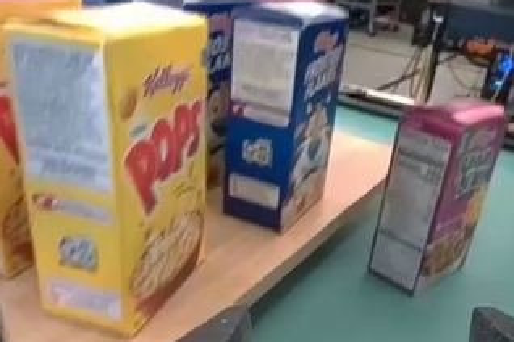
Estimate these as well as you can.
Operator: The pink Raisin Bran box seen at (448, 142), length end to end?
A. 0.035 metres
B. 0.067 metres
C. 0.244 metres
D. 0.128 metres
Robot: D
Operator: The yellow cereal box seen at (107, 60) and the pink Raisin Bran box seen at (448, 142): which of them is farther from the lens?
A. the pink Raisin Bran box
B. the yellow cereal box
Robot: A
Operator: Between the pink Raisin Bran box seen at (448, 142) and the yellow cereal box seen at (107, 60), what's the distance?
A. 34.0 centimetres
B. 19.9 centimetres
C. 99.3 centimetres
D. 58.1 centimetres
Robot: B
